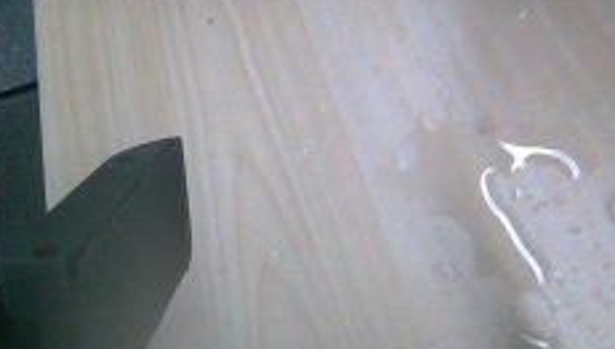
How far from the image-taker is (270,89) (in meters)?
0.208

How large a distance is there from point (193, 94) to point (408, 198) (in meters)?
0.090

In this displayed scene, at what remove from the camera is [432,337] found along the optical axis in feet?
0.531

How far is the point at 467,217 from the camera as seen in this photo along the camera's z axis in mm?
172

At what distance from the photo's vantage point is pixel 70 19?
0.246 m

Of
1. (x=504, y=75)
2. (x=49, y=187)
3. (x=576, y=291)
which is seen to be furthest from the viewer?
(x=49, y=187)

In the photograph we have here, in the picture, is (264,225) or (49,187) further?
(49,187)

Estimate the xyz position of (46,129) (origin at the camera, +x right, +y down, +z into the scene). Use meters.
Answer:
(-0.097, -0.017, 0.225)

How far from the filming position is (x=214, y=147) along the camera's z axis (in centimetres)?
20.4

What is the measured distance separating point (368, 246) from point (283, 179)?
0.037 meters

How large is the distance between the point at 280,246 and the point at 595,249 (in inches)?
3.65

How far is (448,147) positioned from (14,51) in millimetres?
1204

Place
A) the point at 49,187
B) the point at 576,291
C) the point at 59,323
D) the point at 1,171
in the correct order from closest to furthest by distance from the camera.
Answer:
the point at 59,323 < the point at 576,291 < the point at 49,187 < the point at 1,171

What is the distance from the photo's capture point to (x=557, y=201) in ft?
0.548

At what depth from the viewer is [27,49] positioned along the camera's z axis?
117.8cm

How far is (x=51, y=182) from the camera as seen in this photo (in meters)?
0.215

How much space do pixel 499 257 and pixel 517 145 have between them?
36mm

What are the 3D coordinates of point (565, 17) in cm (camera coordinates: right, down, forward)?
(8.9, -5.4, 19.0)

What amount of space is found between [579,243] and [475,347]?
1.65 inches

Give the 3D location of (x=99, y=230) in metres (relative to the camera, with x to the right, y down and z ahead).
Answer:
(-0.025, 0.007, 0.073)

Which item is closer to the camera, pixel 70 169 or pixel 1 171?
pixel 70 169

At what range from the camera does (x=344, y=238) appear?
17.9 centimetres

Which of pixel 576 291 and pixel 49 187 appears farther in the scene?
pixel 49 187
